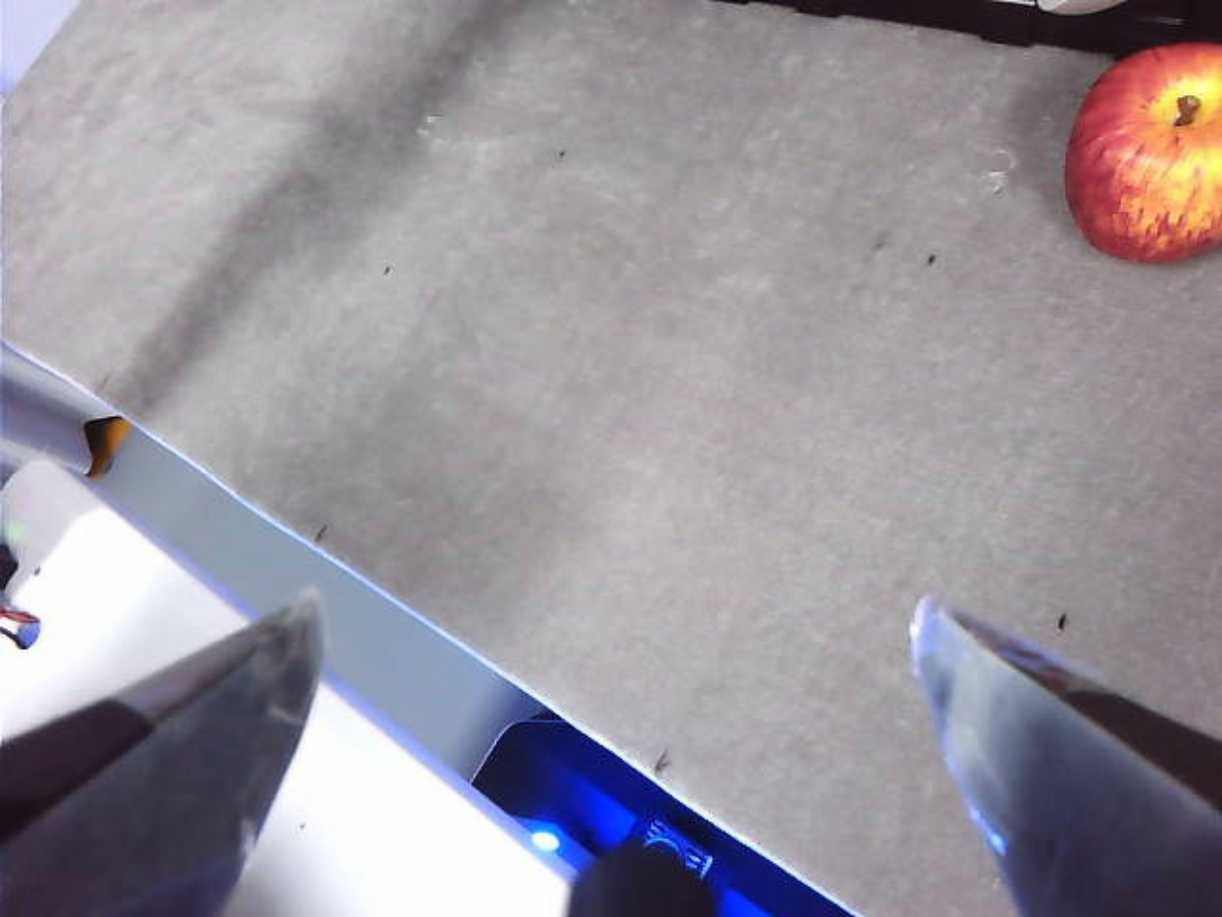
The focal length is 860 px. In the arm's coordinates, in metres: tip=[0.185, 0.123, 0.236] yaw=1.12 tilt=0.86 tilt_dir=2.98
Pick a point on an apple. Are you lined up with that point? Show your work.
Apple: pixel (1146, 148)
Where the gripper would land if lowered straight down: (806, 768)
Gap right in the picture ≈ 0.145 m
Gap up in the picture ≈ 0.198 m
Picture right, in the arm's axes = (cos(yaw), sin(yaw)) = (cos(1.12), sin(1.12)) = (0.436, 0.900)
Picture up, in the arm's axes = (-sin(yaw), cos(yaw)) = (-0.900, 0.436)
Move = gap right * picture right + gap up * picture up = 0.145 * (0.436, 0.900) + 0.198 * (-0.900, 0.436) = (-0.115, 0.217) m
Target = tip + move = (0.185, 0.123) + (-0.115, 0.217) = (0.070, 0.340) m
Distance to move = sqrt((-0.115)^2 + 0.217^2) = 0.246 m
Lined up (within 0.02 m)? 0.246 >= 0.02, so no
